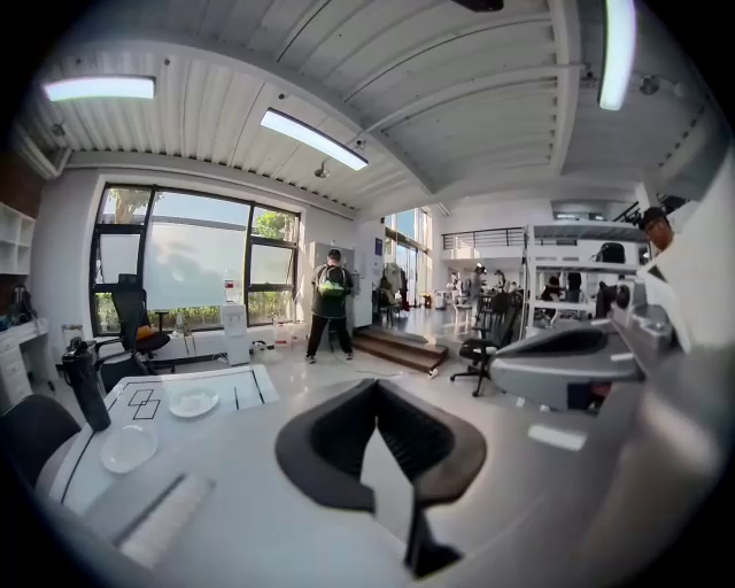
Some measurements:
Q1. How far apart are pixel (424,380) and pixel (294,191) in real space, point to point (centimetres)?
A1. About 362.0 centimetres.

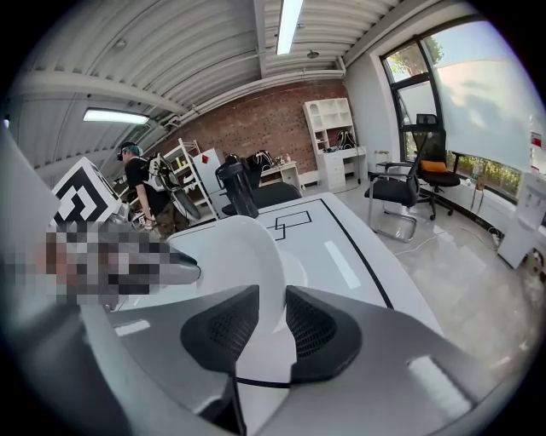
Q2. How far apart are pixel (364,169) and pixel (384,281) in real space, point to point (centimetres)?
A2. About 329.9 centimetres.

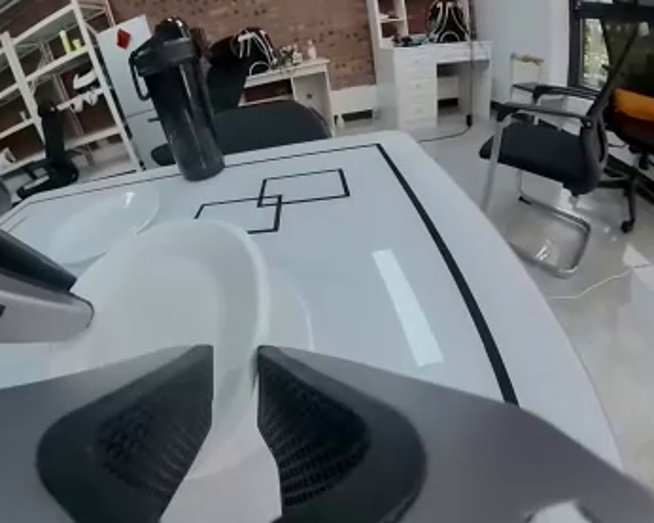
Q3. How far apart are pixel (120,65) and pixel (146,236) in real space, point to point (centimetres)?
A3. About 283.3 centimetres.

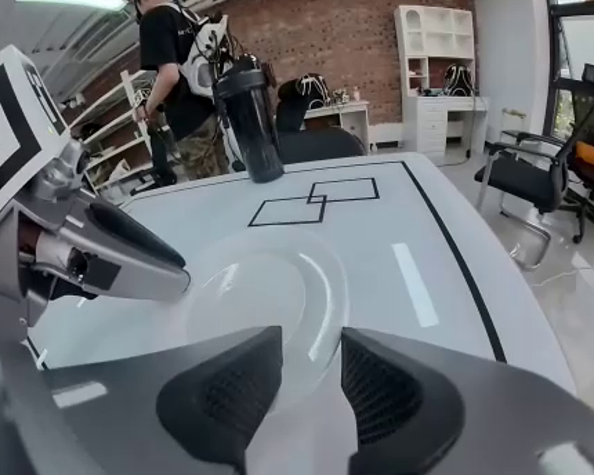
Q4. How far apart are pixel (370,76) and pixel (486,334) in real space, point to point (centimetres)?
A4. About 327.5 centimetres.

